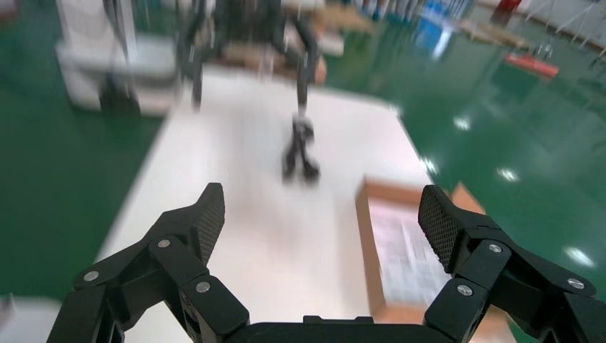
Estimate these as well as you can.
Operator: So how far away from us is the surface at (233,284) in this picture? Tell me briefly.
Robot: The estimated depth of the surface at (233,284) from the camera is 0.436 metres.
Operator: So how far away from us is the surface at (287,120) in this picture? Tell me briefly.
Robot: The estimated depth of the surface at (287,120) from the camera is 0.732 metres.
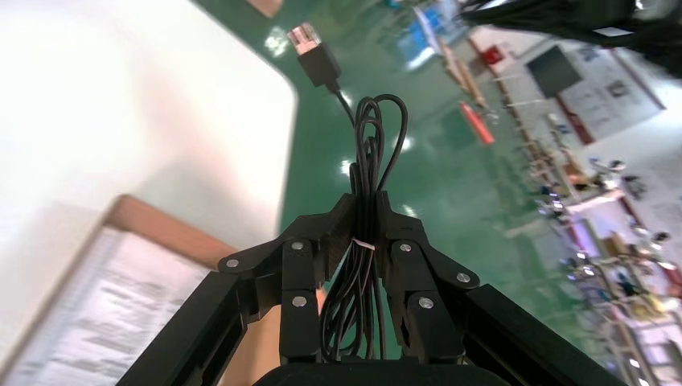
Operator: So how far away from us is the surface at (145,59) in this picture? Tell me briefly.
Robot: The estimated depth of the surface at (145,59) from the camera is 0.446 metres.
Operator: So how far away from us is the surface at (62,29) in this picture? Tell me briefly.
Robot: The estimated depth of the surface at (62,29) from the camera is 0.392 metres.
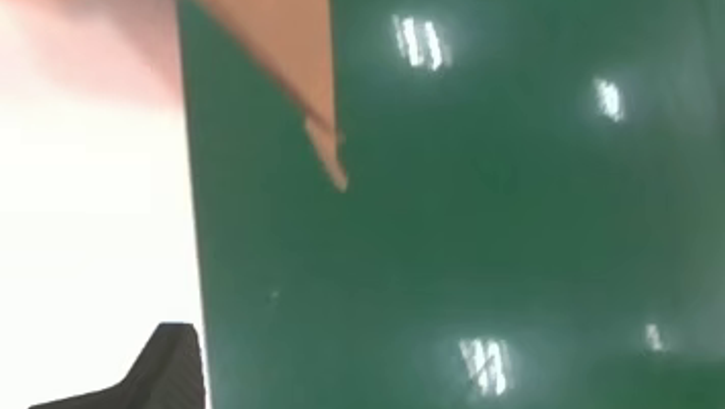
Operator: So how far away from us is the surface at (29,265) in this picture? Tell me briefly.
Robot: The estimated depth of the surface at (29,265) from the camera is 0.348 metres.
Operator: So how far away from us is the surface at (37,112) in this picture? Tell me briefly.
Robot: The estimated depth of the surface at (37,112) from the camera is 0.371 metres.
